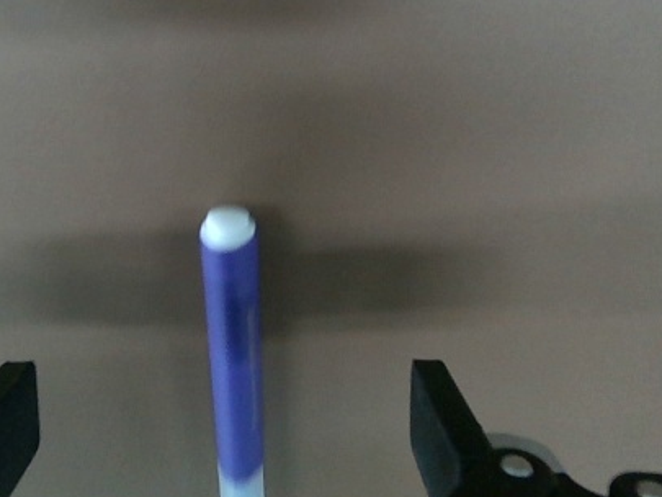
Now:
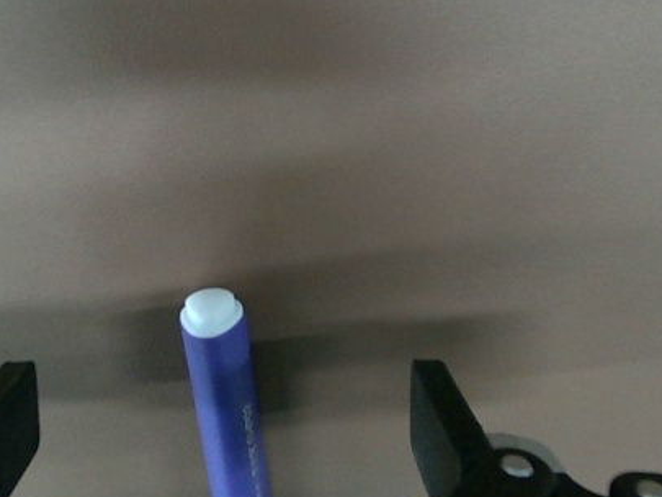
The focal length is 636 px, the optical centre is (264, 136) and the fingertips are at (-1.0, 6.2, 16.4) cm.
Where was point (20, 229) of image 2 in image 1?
[64, 147]
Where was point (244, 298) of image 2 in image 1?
[257, 214]
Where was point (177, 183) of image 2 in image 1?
[204, 110]
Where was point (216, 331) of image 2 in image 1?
[231, 246]
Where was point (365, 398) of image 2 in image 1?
[355, 315]
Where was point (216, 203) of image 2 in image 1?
[239, 130]
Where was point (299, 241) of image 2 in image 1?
[309, 168]
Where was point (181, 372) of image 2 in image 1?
[196, 279]
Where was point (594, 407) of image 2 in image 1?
[557, 344]
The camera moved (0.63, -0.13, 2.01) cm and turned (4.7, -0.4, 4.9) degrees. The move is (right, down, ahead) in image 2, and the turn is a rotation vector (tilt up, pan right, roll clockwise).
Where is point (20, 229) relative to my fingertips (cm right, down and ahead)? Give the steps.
Match in image 1: (64, 147)
Lens distortion: small
Corrected for the turn = (64, 147) rotated by (-4.7, 0.4, -4.9) degrees = (72, 216)
Disparity in x = 72 − 20 = 52 px
Pixels from centre = 72 − 264 = -192 px
Depth = (focal length × move right − pixels from centre × move ahead) ÷ disparity = (636 × 0.63 − (-192) × 2.01) ÷ 52 = (400.68 − (-385.92)) ÷ 52 = 786.6 ÷ 52 = 15.1 cm
Right of the camera = (x − centre x) × depth ÷ focal length = (20 − 264) × 15.1 ÷ 636 = -5.8 cm
Down from the camera = (y − centre y) × depth ÷ focal length = (229 − 136) × 15.1 ÷ 636 = 2.2 cm
Offset = (right, down, depth) − fingertips = (-5.8, 2.2, 15.1) − (-1.0, 6.2, 16.4) = (-4.8, -4.0, -1.3) cm
Would the fingertips close on that exact spot? no
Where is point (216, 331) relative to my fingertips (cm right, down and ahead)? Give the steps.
Match in image 1: (231, 246)
Lens distortion: small
Corrected for the turn = (231, 246) rotated by (-4.7, 0.4, -4.9) degrees = (247, 303)
Disparity in x = 247 − 216 = 31 px
Pixels from centre = 247 − 264 = -17 px
Depth = (focal length × move right − pixels from centre × move ahead) ÷ disparity = (636 × 0.63 − (-17) × 2.01) ÷ 31 = (400.68 − (-34.17)) ÷ 31 = 434.85 ÷ 31 = 14.0 cm
Right of the camera = (x − centre x) × depth ÷ focal length = (216 − 264) × 14.0 ÷ 636 = -1.1 cm
Down from the camera = (y − centre y) × depth ÷ focal length = (331 − 136) × 14.0 ÷ 636 = 4.3 cm
Offset = (right, down, depth) − fingertips = (-1.1, 4.3, 14.0) − (-1.0, 6.2, 16.4) = (-0.1, -1.9, -2.4) cm
Would the fingertips close on that exact spot? no
